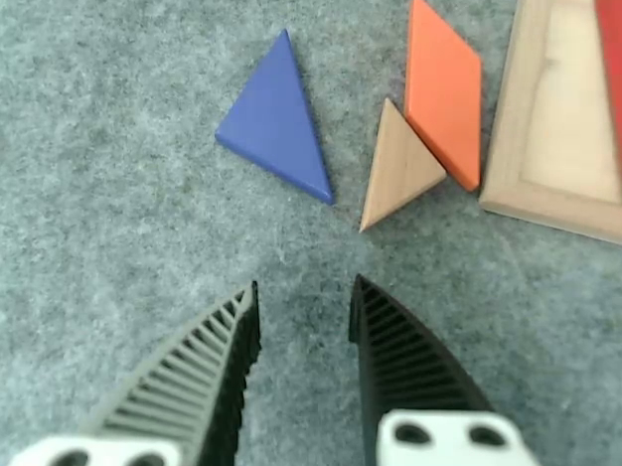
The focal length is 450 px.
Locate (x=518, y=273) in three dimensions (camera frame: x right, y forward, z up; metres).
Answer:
(0.069, 0.152, -0.013)

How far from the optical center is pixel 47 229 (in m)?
0.152

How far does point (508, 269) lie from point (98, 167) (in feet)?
0.472

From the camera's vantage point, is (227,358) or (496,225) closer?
(227,358)

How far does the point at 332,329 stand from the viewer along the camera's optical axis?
15.0 centimetres

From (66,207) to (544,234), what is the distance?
16.3cm

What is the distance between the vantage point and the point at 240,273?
0.151 metres

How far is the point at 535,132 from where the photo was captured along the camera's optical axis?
0.161 m

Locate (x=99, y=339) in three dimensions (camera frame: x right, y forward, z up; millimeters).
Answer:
(-69, 146, -35)

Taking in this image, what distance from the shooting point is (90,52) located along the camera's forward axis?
16.5 cm

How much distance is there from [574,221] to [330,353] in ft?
0.301

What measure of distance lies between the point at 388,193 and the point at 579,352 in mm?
80

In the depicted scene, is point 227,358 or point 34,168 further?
point 34,168

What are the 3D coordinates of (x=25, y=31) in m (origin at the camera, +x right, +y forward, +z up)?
(-0.106, 0.164, 0.075)

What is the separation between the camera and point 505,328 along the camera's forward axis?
0.492 ft

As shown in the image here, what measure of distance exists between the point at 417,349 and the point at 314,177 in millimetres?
71

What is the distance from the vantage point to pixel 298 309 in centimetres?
15.0

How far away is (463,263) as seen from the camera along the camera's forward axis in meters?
0.153

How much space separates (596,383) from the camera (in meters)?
0.148
